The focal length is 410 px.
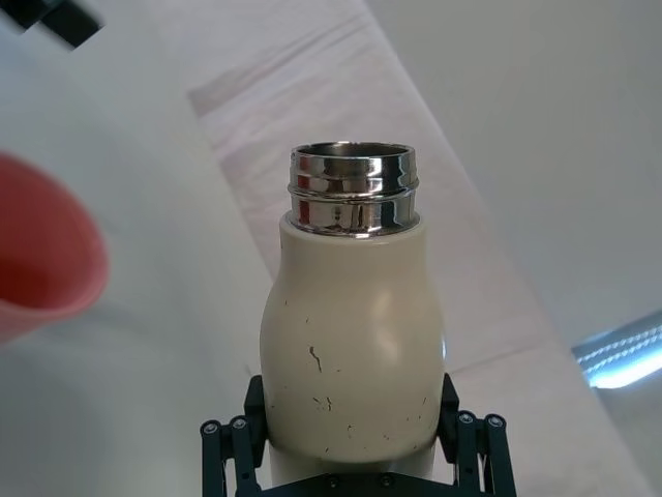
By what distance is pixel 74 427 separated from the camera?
21.0cm

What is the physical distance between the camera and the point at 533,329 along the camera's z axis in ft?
1.758

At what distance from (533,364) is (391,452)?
0.466 m

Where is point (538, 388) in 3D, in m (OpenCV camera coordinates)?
(0.266, 0.175, 0.528)

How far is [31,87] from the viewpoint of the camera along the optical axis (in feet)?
1.024

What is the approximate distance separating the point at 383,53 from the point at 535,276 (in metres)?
0.487

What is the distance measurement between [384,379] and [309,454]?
0.040m

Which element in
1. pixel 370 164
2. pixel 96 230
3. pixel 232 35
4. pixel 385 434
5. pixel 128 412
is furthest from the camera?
pixel 232 35

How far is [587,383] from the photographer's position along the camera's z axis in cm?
52.1

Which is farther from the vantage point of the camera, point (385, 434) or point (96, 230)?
point (96, 230)

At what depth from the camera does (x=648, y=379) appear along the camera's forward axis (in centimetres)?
69.5

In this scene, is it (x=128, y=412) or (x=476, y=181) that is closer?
(x=128, y=412)

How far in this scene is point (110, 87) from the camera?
42.6cm

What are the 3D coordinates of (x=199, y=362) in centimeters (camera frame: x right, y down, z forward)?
(-11.0, 8.8, 33.0)

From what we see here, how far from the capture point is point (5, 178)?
15.4cm

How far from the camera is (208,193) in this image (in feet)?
1.703

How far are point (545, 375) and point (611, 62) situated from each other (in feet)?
1.838

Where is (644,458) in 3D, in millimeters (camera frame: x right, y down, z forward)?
(525, 344, 684)

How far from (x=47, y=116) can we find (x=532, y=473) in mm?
653

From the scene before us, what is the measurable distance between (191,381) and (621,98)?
0.811 meters

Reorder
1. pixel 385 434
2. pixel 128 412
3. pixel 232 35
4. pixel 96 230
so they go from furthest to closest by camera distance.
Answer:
pixel 232 35, pixel 128 412, pixel 96 230, pixel 385 434

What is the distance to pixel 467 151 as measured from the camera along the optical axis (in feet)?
2.585

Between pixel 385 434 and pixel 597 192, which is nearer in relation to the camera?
pixel 385 434
